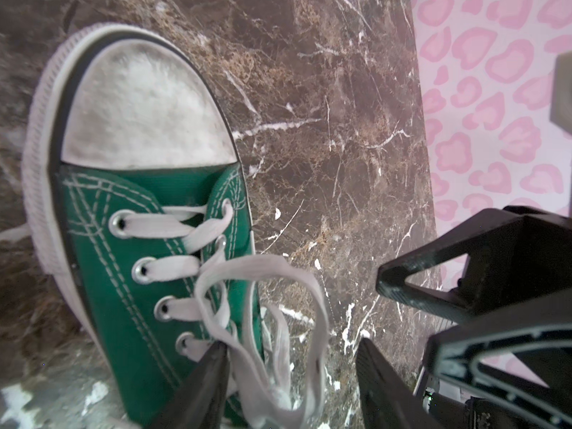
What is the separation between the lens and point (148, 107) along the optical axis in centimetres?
9.3

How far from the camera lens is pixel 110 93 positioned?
0.086 m

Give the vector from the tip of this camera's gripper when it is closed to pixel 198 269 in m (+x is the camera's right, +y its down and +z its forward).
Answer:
(-0.038, -0.029, 0.010)

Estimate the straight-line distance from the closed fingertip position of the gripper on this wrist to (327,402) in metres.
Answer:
0.188

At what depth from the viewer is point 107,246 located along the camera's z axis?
0.279ft

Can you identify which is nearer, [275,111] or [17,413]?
[17,413]

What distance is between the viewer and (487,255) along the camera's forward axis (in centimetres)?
12.5

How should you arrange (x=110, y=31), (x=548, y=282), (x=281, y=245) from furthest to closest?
(x=281, y=245) > (x=548, y=282) > (x=110, y=31)

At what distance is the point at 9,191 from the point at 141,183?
0.175 feet

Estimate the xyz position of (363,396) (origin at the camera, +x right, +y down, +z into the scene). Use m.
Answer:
(0.028, 0.061, 0.086)

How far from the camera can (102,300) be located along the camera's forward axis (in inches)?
3.39

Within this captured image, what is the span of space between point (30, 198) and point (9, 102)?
0.043 meters

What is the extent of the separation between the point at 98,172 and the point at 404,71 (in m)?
0.534

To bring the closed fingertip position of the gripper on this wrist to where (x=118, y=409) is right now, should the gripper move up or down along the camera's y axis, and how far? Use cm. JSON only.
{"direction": "down", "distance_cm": 3.6}

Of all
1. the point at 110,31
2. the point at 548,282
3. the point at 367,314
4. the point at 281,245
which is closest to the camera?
the point at 110,31

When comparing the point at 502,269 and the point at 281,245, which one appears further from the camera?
the point at 281,245

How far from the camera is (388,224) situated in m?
0.363

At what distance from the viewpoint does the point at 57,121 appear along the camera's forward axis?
8.1cm

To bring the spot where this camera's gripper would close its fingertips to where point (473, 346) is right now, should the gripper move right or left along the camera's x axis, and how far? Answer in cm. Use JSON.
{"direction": "right", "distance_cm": 6.2}

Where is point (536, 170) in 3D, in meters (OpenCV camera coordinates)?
(0.528, -0.087, 0.494)

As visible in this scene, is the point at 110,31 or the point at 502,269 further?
the point at 502,269

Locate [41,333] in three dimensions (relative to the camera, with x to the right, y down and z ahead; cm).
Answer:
(-9.9, 4.5, 9.9)

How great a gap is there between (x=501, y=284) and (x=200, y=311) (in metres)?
0.157

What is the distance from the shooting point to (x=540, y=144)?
0.482m

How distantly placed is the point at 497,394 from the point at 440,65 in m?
0.673

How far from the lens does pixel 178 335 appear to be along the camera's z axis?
100mm

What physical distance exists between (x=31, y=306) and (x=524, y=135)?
0.747 meters
